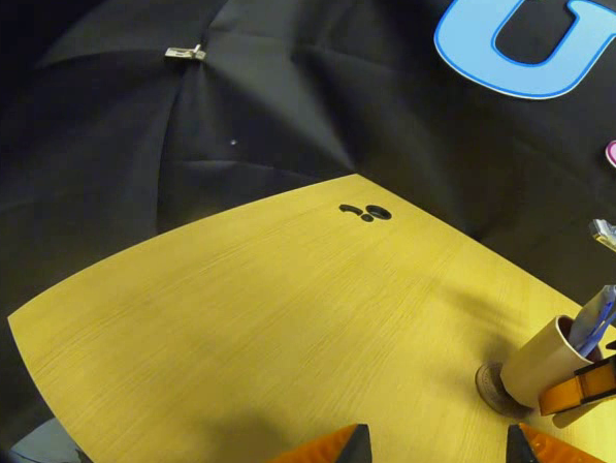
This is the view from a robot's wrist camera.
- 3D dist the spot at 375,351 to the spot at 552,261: 20 inches
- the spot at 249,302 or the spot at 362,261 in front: The spot at 249,302
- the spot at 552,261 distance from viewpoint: 22 inches
